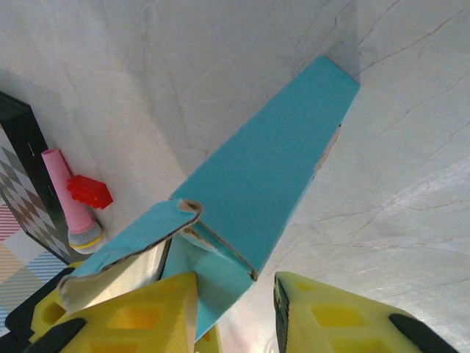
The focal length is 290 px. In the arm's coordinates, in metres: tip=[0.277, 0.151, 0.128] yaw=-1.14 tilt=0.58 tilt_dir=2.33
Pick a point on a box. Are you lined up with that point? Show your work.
Box: pixel (264, 169)
Going straight down, the gripper lands at: (236, 286)
Offset right in the picture ≈ -0.007 m (measured in the arm's xy plane; from this camera angle, the point appears right of the landing spot)
Offset up in the picture ≈ 0.026 m
Picture right, in the arm's axes = (cos(yaw), sin(yaw)) = (cos(-1.14), sin(-1.14)) = (0.418, -0.909)
Picture up, in the arm's axes = (-sin(yaw), cos(yaw)) = (0.909, 0.418)
Move = offset right * picture right + offset up * picture up = -0.007 * (0.418, -0.909) + 0.026 * (0.909, 0.418) = (0.021, 0.017) m
New position = tip + move = (0.277, 0.151) + (0.021, 0.017) = (0.298, 0.168) m
Distance to move = sqrt(0.021^2 + 0.017^2) = 0.027 m
Lined up (within 0.02 m)? 0.027 >= 0.02, so no
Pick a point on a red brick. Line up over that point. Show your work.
Red brick: pixel (90, 191)
Going straight down, the gripper lands at: (236, 286)
Offset right in the picture ≈ -0.287 m
Offset up in the picture ≈ -0.151 m (measured in the arm's xy plane; from this camera angle, the point appears above the landing spot)
Picture right, in the arm's axes = (cos(yaw), sin(yaw)) = (cos(-1.14), sin(-1.14)) = (0.418, -0.909)
Picture up, in the arm's axes = (-sin(yaw), cos(yaw)) = (0.909, 0.418)
Move = offset right * picture right + offset up * picture up = -0.287 * (0.418, -0.909) + (-0.151) * (0.909, 0.418) = (-0.257, 0.198) m
New position = tip + move = (0.277, 0.151) + (-0.257, 0.198) = (0.020, 0.349) m
Distance to move = sqrt((-0.257)^2 + 0.198^2) = 0.324 m
Lined up before the move (within 0.02 m)? 0.324 >= 0.02, so no
